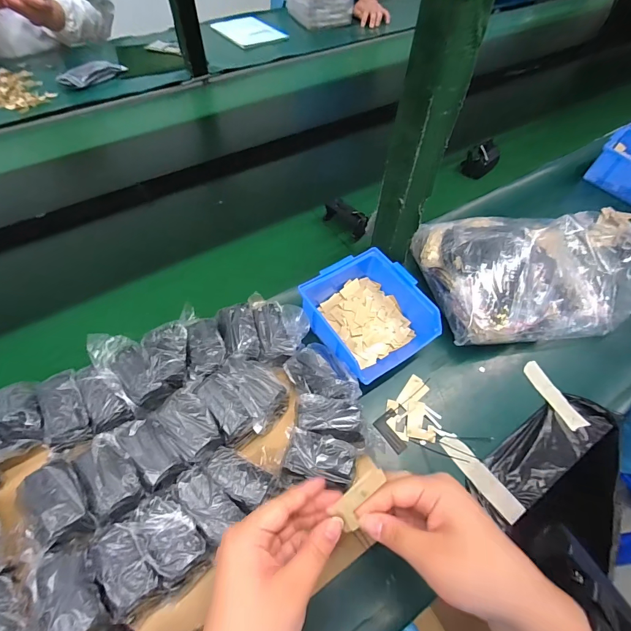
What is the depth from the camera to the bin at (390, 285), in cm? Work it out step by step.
Edges: (331, 265), (403, 362)
Actual size across the view: about 14.7 cm
Size in the image = sqrt((403 - 331)^2 + (362 - 265)^2) = 121 px
Focal length: about 360 px
Depth = focal length * actual size / size in the image = 360 * 14.7 / 121 = 43.7 cm
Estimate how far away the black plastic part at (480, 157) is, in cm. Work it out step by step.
Edges: (461, 173), (498, 147)
Actual size across the view: about 8.3 cm
Size in the image = sqrt((498 - 461)^2 + (173 - 147)^2) = 45 px
Depth = focal length * actual size / size in the image = 360 * 8.3 / 45 = 66.4 cm
